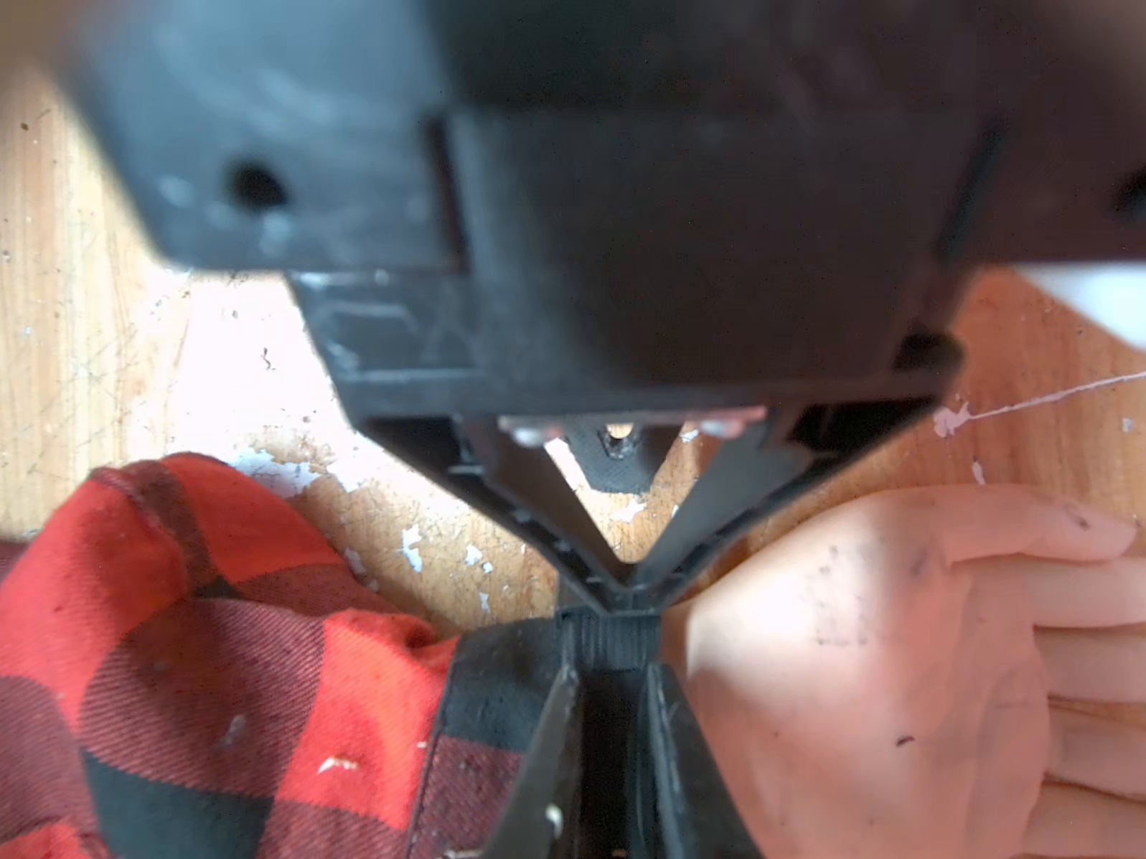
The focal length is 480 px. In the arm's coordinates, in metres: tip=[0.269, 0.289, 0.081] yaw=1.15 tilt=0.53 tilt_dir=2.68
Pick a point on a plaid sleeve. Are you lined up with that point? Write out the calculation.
Plaid sleeve: pixel (194, 697)
Spot straight below the gripper: (614, 597)
Offset right in the picture ≈ -0.099 m
Offset up in the picture ≈ -0.009 m
Picture right, in the arm's axes = (cos(yaw), sin(yaw)) = (cos(1.15), sin(1.15)) = (0.408, 0.913)
Picture up, in the arm's axes = (-sin(yaw), cos(yaw)) = (-0.913, 0.408)
Move = offset right × picture right + offset up × picture up = -0.099 × (0.408, 0.913) + (-0.009) × (-0.913, 0.408) = (-0.032, -0.094) m
New position = tip + move = (0.269, 0.289) + (-0.032, -0.094) = (0.237, 0.195) m
Distance to move = √((-0.032)² + (-0.094)²) = 0.099 m
Lined up (within 0.02 m)? 0.099 ≥ 0.02, so no
